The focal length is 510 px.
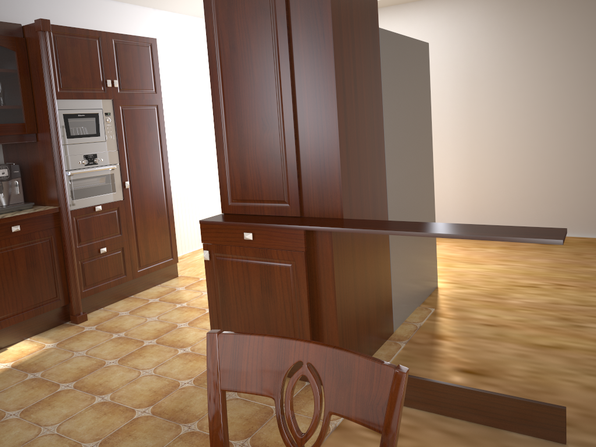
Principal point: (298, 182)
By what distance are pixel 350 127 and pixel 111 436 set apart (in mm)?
1735

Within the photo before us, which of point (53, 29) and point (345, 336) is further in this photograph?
point (53, 29)

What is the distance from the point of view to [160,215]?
4.27 meters

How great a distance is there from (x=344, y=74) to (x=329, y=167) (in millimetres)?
449

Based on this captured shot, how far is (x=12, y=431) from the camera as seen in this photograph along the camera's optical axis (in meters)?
2.27

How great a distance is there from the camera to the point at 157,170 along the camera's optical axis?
424cm

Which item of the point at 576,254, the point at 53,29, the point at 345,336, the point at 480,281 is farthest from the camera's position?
the point at 576,254

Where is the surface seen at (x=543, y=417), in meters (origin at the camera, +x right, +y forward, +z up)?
(0.94, 1.97, -0.90)

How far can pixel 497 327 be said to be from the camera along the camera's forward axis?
302cm

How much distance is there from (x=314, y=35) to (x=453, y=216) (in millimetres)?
3692

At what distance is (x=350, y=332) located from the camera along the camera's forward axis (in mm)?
2512

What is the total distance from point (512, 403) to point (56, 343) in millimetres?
2640

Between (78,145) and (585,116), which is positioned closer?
(78,145)

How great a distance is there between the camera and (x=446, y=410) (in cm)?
217

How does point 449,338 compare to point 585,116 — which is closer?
point 449,338

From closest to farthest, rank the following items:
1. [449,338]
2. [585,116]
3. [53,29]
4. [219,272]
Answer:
[219,272] < [449,338] < [53,29] < [585,116]

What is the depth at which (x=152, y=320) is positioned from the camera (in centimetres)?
348

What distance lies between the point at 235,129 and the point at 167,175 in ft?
6.04

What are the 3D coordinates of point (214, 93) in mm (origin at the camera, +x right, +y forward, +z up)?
(-442, 2720, 467)

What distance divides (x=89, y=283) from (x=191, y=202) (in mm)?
1831

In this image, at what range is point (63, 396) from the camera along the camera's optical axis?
2.55 m

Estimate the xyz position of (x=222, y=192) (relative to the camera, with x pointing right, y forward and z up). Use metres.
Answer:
(-0.41, 2.78, -0.06)

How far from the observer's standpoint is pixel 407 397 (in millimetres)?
2254
